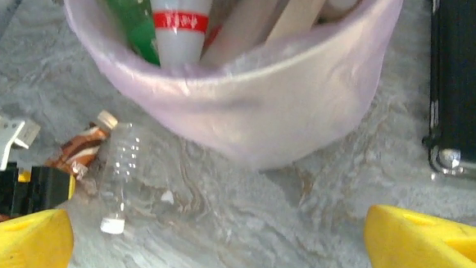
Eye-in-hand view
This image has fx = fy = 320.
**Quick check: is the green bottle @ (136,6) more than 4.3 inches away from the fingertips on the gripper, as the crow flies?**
yes

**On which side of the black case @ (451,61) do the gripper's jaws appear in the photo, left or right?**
left

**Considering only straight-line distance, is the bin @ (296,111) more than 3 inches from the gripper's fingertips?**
yes

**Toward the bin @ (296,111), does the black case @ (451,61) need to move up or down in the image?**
down

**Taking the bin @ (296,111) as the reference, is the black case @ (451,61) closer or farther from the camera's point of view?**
farther

